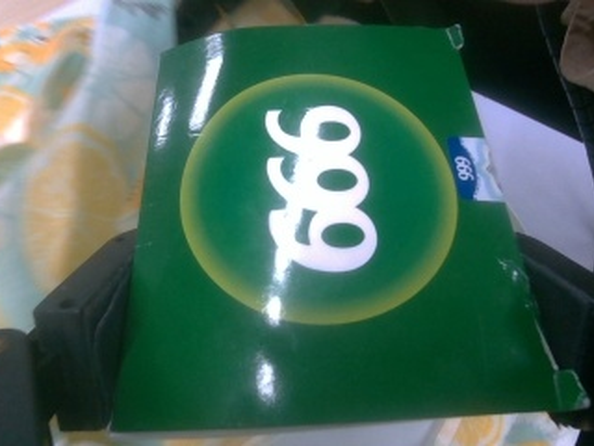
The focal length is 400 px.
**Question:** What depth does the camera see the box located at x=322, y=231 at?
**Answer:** 70 millimetres

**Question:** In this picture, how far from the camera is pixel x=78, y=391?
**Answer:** 60 millimetres

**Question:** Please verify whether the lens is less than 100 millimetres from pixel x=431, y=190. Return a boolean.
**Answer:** true

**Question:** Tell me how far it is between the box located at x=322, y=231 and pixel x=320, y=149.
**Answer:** 16 millimetres

